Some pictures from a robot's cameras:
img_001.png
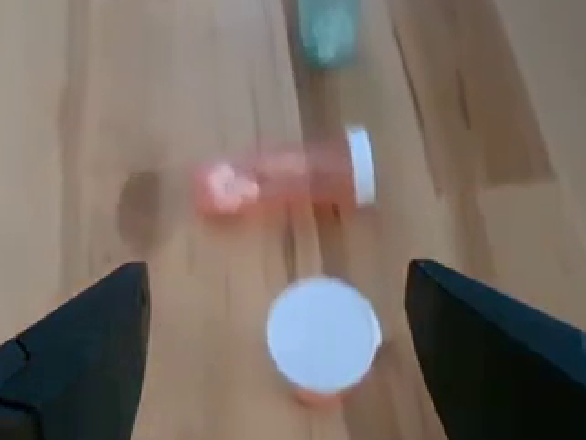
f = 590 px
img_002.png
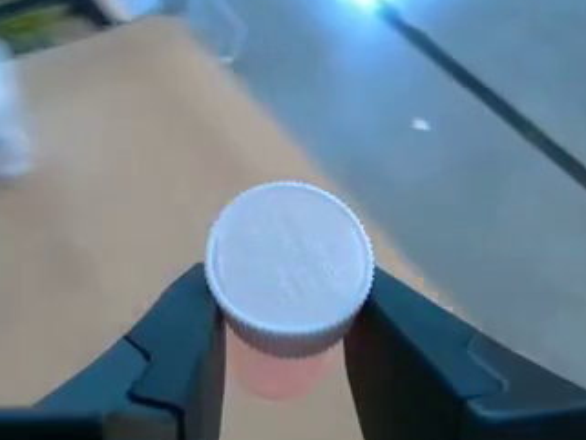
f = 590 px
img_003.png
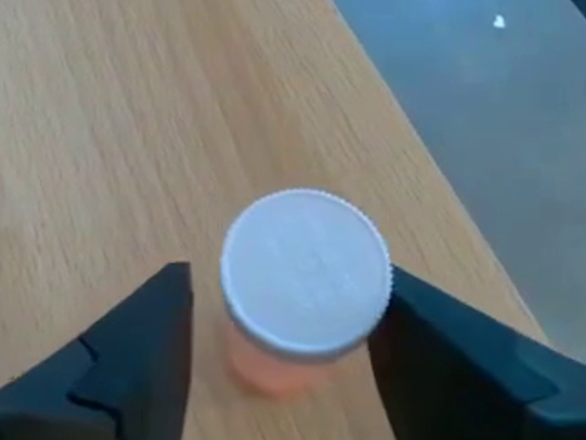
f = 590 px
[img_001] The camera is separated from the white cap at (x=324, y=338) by 0.139 m.
